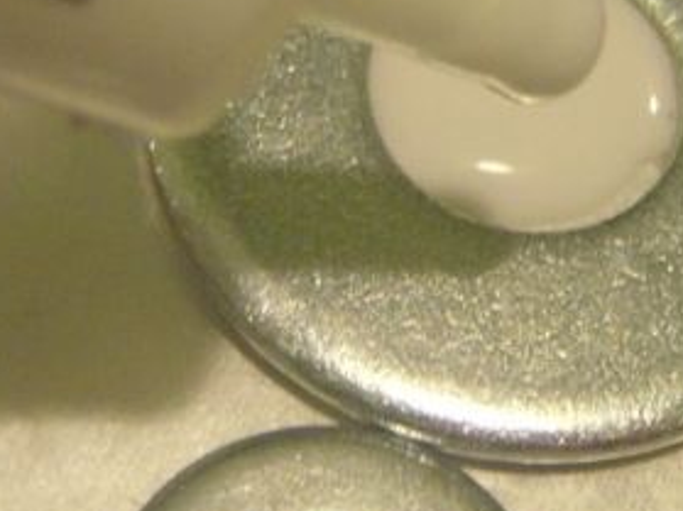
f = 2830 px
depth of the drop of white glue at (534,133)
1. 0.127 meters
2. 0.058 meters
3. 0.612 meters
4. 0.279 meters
1. 0.127 meters

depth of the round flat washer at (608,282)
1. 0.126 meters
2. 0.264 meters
1. 0.126 meters

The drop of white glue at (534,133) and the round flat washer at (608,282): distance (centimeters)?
0.7 centimeters

